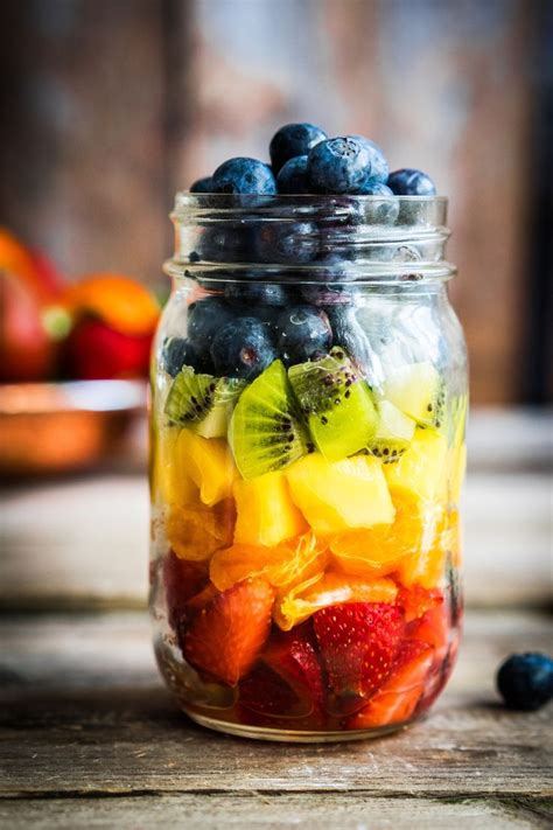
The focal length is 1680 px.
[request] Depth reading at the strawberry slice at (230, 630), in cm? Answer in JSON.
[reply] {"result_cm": 43.2}
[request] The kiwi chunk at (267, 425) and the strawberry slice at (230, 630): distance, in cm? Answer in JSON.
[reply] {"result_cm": 5.5}
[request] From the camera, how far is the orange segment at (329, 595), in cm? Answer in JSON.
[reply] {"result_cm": 42.9}
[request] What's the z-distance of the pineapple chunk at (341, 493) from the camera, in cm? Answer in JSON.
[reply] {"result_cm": 42.3}
